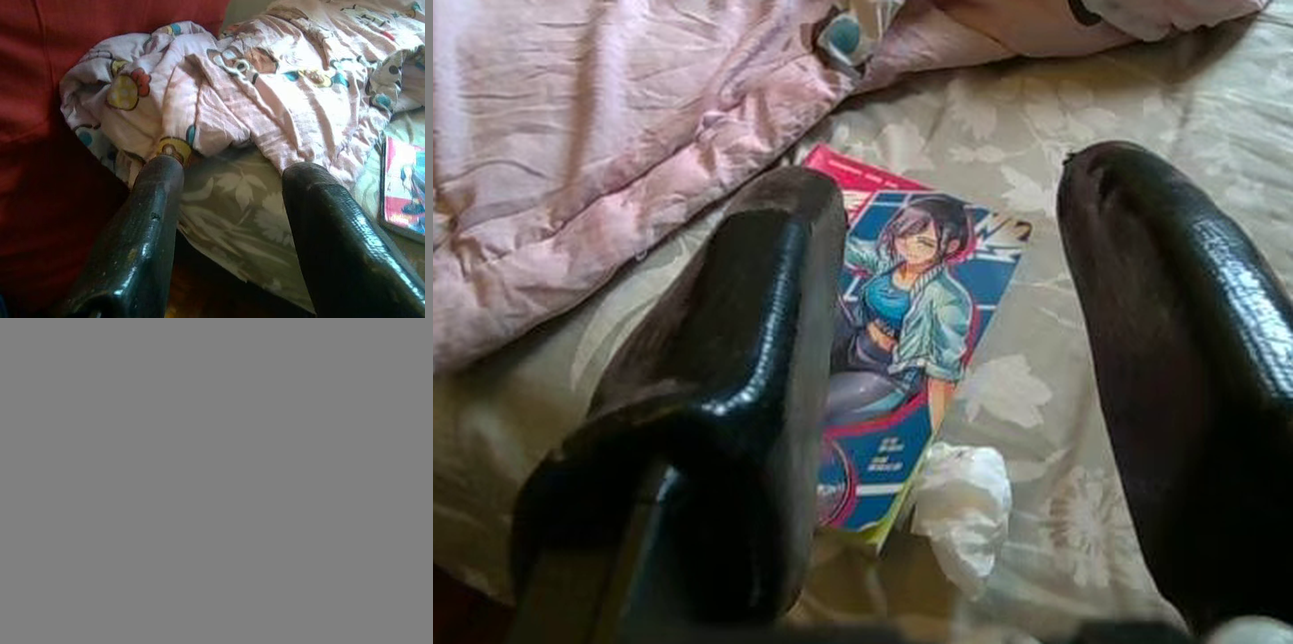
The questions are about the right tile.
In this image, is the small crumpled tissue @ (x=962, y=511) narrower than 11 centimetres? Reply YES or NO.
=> YES.
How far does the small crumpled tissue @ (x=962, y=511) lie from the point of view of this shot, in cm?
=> 32.6 centimetres.
